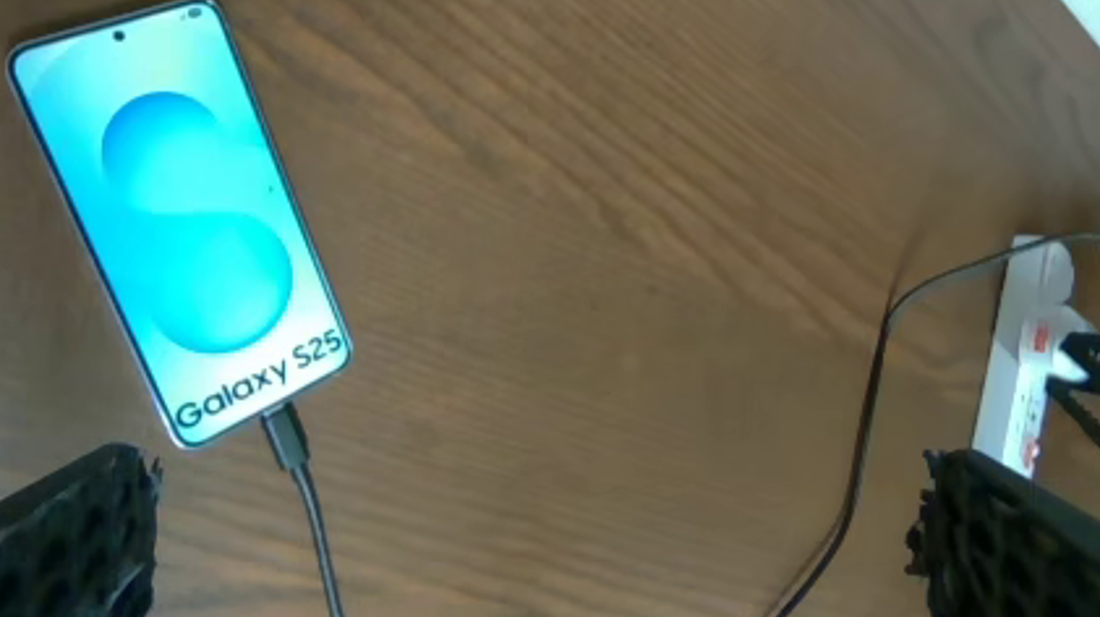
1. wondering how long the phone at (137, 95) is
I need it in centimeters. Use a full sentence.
From one end to the other, the phone at (137, 95) is roughly 14.5 centimetres.
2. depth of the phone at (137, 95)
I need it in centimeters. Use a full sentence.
Seen from the camera, the phone at (137, 95) lies at a depth of 28.0 centimetres.
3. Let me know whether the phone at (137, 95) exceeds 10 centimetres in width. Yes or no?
no
